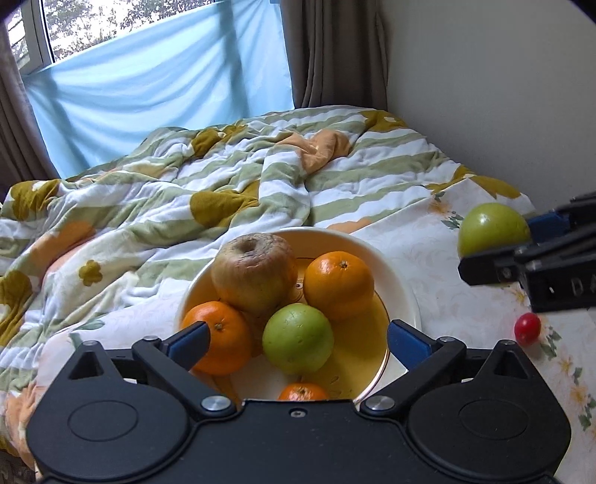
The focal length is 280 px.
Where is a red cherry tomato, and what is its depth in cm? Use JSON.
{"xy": [527, 328], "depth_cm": 18.4}
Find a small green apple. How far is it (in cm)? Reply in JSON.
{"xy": [297, 343], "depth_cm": 16.4}
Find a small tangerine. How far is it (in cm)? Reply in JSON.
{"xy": [303, 393], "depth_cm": 16.4}
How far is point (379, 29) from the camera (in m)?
0.849
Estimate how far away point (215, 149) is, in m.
0.875
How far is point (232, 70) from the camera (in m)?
1.063
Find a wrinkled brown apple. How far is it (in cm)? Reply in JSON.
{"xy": [253, 274], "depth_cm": 20.0}
